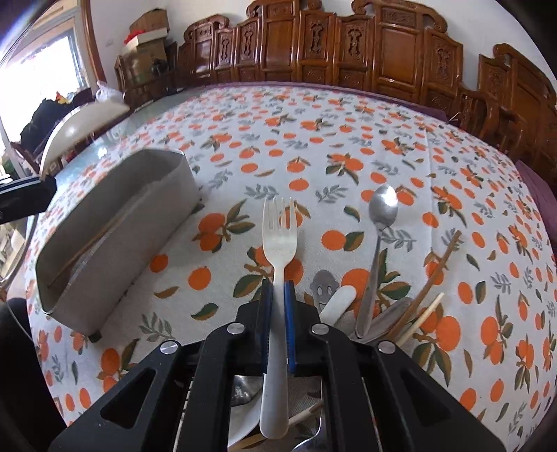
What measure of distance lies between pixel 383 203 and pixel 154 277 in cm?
21.7

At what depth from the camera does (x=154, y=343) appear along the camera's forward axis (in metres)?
0.13

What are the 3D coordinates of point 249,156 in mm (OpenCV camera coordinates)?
(-38, -103, 269)

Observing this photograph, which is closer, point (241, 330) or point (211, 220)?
point (241, 330)

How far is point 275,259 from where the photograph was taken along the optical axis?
14.2 centimetres

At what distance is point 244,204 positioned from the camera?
21.1 centimetres

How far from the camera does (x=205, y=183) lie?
9.52 inches

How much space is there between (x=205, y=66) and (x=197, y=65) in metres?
0.10

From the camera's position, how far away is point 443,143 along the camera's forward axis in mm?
285

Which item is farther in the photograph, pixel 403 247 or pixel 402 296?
pixel 403 247

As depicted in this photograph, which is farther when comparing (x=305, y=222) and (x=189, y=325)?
(x=305, y=222)

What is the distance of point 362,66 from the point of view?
80.0 centimetres

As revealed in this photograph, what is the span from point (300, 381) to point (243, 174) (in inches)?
8.56

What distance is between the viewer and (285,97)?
17.67 inches

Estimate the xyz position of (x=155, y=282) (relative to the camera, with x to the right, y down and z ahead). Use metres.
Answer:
(-0.106, 0.042, 0.162)

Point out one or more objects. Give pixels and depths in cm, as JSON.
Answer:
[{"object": "pale wooden chopstick", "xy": [422, 318], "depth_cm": 11.8}, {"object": "white plastic fork", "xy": [280, 239], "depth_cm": 15.3}, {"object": "dark brown chopstick", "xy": [441, 265], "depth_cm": 14.6}, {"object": "stainless steel spoon", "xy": [381, 216], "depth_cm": 18.0}, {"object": "white rounded handle", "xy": [339, 300], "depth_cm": 13.4}]

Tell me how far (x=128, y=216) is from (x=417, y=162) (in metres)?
0.34

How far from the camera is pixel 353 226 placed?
0.595ft
